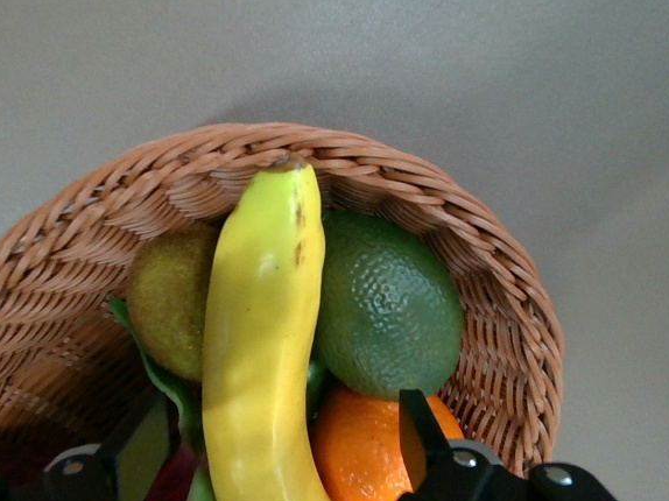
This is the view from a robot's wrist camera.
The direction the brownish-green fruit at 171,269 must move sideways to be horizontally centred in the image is right.
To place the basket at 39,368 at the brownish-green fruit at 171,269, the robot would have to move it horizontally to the right in the image.
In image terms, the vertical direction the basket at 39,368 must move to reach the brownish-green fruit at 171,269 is up.
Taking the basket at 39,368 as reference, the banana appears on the right side in the photo.
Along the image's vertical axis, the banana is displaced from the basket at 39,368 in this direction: up.
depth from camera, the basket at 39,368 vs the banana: farther
